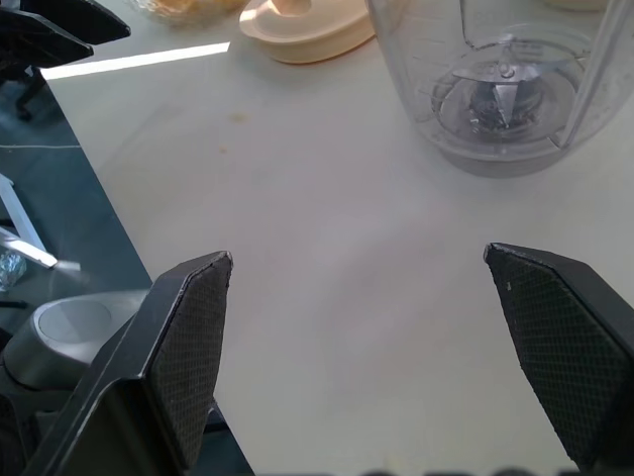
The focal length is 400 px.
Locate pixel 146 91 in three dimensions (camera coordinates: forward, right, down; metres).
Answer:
(0.367, -0.159, -0.137)

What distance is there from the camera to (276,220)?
0.235m

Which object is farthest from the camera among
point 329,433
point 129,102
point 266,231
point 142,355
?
point 129,102

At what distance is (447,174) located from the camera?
214 mm

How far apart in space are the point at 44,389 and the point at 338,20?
1.212 feet

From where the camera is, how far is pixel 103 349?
61 millimetres

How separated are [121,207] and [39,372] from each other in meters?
0.157

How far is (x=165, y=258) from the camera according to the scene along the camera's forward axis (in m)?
0.248

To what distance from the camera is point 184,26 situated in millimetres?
413

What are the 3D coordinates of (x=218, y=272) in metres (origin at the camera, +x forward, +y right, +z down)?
(0.092, -0.023, 0.008)

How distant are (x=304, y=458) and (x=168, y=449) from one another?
0.118 metres

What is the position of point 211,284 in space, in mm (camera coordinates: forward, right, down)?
(86, -23, 10)

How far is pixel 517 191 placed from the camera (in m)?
0.196

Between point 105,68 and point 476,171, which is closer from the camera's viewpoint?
point 476,171

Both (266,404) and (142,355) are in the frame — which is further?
(266,404)

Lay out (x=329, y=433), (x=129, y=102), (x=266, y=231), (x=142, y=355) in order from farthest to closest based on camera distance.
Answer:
(x=129, y=102)
(x=266, y=231)
(x=329, y=433)
(x=142, y=355)

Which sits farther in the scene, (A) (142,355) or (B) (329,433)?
(B) (329,433)

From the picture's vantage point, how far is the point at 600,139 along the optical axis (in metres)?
0.196

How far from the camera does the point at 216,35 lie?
38.0 centimetres

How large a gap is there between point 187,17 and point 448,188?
337 millimetres

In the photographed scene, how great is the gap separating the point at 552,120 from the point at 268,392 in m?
0.200

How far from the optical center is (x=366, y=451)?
6.18 inches
